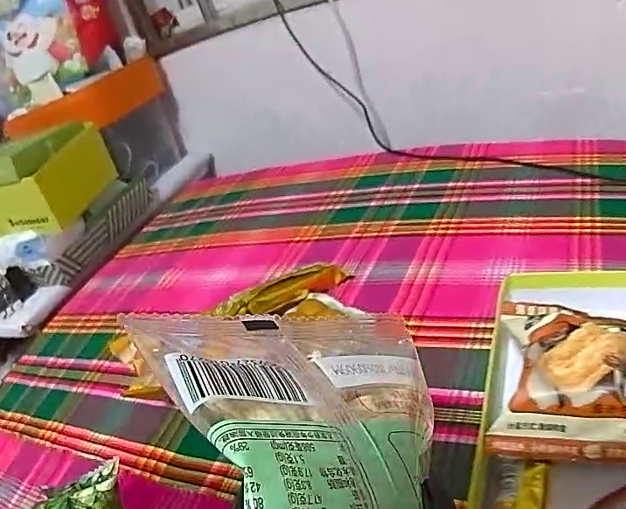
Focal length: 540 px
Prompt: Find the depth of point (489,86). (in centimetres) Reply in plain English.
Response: The camera sees point (489,86) at a depth of 73.0 centimetres.

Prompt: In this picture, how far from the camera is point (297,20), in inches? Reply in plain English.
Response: In camera coordinates, point (297,20) has a depth of 31.2 inches.

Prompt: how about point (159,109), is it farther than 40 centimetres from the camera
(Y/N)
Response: Y

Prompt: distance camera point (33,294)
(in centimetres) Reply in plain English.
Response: Point (33,294) is at a depth of 69.0 centimetres.

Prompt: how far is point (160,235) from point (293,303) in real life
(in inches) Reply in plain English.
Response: Straight-line distance, point (293,303) to point (160,235): 12.7 inches.

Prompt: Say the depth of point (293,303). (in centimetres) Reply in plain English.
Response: Point (293,303) is at a depth of 41.5 centimetres.

